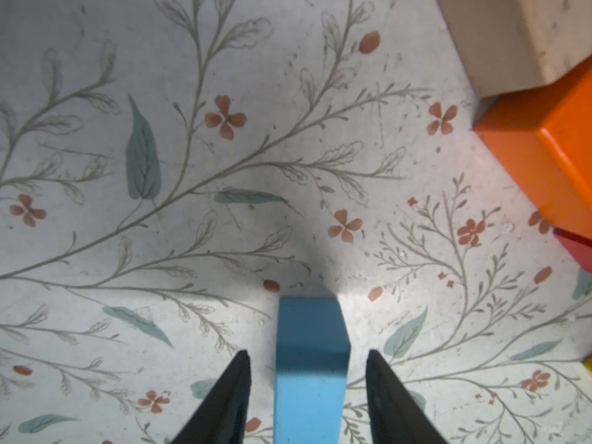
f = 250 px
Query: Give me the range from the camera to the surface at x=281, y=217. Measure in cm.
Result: 10.5
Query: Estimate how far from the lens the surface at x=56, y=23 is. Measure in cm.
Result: 8.5
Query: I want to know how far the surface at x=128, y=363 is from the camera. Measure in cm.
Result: 12.6
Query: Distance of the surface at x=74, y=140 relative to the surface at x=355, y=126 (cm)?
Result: 10.5
